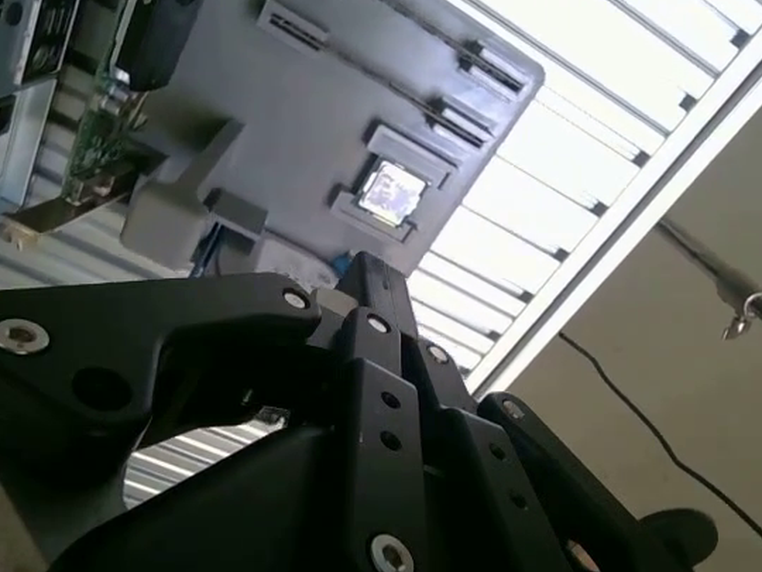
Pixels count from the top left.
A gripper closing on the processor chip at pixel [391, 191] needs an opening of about 1.4 inches.
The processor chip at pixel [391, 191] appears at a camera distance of 13.6 inches.
